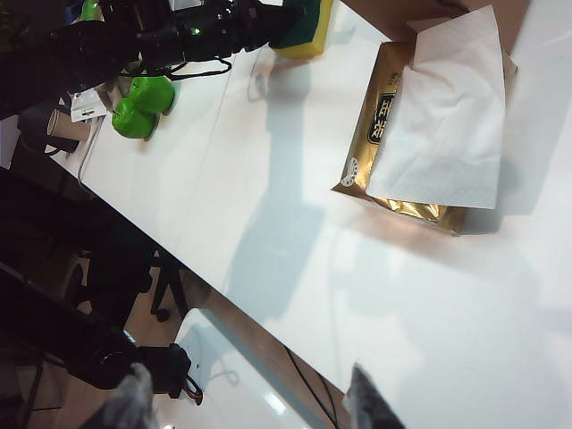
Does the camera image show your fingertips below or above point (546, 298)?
In the camera image, the fingertips are below point (546, 298).

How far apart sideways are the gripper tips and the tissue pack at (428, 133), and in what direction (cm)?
10.2 cm right, more or less.

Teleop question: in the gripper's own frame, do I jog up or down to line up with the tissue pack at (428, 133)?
Shift down.

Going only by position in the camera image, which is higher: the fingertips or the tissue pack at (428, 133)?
In the camera image, the tissue pack at (428, 133) appears higher than the fingertips.

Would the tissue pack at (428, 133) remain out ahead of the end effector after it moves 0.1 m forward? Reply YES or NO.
YES

